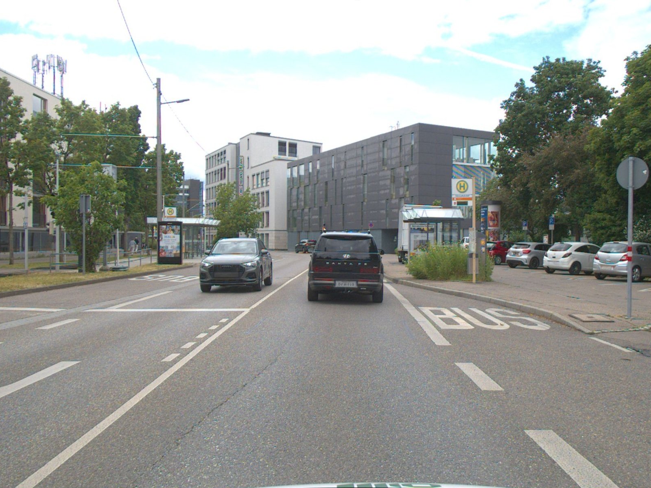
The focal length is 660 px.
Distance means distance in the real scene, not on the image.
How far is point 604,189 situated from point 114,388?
32.7 meters

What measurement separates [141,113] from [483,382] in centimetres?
5480

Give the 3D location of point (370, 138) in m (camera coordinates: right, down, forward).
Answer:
(5.38, -11.96, 78.18)

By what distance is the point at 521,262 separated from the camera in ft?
116

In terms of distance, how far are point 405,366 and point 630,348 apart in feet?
11.8

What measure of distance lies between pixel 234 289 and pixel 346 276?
22.1 feet

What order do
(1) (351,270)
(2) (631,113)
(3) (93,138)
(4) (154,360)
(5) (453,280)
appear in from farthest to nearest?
(3) (93,138), (2) (631,113), (5) (453,280), (1) (351,270), (4) (154,360)

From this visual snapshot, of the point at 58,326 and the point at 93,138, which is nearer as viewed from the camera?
the point at 58,326

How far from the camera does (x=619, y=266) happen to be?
24109mm

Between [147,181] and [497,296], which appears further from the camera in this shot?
[147,181]

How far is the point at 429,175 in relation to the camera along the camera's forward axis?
226 feet

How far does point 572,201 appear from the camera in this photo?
35.5m

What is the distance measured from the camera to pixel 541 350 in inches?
358

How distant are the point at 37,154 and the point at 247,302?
88.3 ft

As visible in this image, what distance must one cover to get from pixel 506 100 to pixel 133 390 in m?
40.4

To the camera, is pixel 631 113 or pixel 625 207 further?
pixel 625 207

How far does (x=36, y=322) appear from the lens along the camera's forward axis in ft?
42.1

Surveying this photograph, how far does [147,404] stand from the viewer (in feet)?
20.2

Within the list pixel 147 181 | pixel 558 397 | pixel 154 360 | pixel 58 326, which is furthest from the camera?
pixel 147 181

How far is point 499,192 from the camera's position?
48.7 m

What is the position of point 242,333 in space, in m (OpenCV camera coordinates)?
(-1.34, 1.37, 10.66)

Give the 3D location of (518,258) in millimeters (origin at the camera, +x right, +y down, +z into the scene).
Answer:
(10487, 725, 35235)

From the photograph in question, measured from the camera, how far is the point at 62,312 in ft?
47.2
